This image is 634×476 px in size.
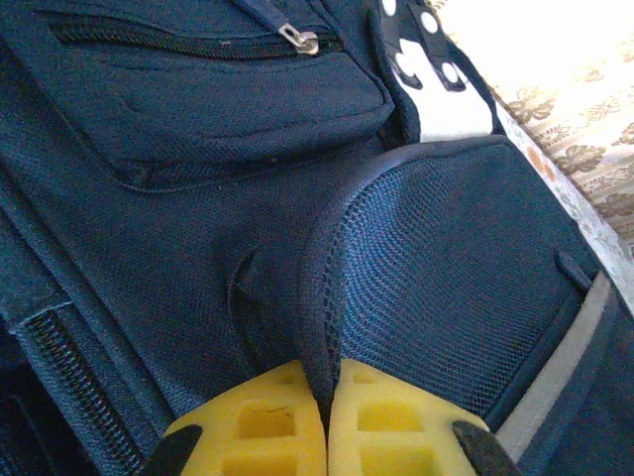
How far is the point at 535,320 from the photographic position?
0.558 feet

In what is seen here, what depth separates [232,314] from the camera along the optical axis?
107 mm

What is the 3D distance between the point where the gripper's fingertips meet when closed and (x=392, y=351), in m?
0.03

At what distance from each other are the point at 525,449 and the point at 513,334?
0.143 ft

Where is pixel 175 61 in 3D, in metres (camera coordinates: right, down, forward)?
(-0.049, -0.060, 0.129)

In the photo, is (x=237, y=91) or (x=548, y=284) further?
(x=548, y=284)

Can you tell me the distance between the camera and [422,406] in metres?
0.07

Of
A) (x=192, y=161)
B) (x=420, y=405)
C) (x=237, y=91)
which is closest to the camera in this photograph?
(x=420, y=405)

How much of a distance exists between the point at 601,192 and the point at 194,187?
748mm

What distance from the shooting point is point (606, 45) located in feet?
1.54

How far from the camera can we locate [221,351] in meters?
0.10

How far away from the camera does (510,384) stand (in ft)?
0.47

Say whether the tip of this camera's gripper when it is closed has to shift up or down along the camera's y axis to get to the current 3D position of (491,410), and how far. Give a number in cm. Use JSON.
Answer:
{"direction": "down", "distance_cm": 2.5}

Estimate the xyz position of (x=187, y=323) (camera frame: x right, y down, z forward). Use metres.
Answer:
(-0.035, 0.023, 0.102)

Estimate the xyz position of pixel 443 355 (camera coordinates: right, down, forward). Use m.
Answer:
(0.041, 0.039, 0.128)

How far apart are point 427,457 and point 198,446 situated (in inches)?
1.37

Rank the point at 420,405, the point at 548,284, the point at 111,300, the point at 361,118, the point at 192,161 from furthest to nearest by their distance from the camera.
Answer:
the point at 548,284 > the point at 361,118 > the point at 192,161 > the point at 111,300 > the point at 420,405

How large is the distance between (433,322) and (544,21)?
0.50 metres

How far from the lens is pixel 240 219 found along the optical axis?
0.400 ft

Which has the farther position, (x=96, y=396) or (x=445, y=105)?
(x=445, y=105)

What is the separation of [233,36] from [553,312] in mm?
189

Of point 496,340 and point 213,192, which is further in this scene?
point 496,340

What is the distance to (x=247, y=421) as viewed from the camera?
68 millimetres

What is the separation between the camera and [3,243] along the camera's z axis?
86 millimetres

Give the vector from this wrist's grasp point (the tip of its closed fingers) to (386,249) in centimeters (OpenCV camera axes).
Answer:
(1.8, -3.1, 1.9)

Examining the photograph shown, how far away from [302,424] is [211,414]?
17 mm

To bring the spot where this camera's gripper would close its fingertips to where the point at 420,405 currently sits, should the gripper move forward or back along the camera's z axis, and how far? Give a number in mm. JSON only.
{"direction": "back", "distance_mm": 25}
